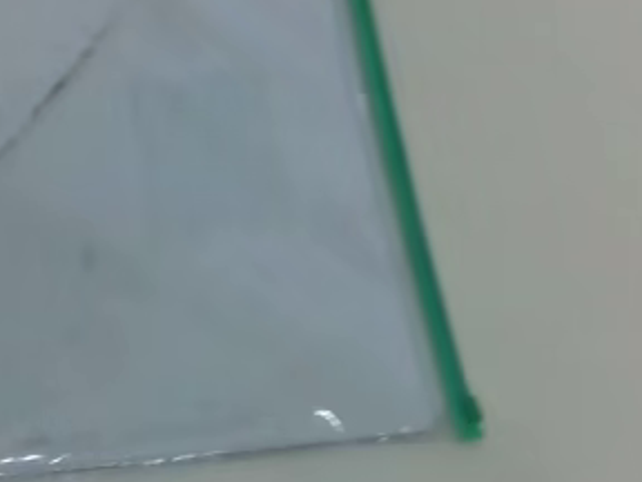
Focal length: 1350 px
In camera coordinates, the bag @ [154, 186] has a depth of 0.600 metres.
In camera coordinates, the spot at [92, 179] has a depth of 0.597 metres.
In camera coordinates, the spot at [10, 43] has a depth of 0.636 metres.
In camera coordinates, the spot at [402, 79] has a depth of 0.655 metres.
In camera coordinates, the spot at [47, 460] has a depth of 0.516 metres.
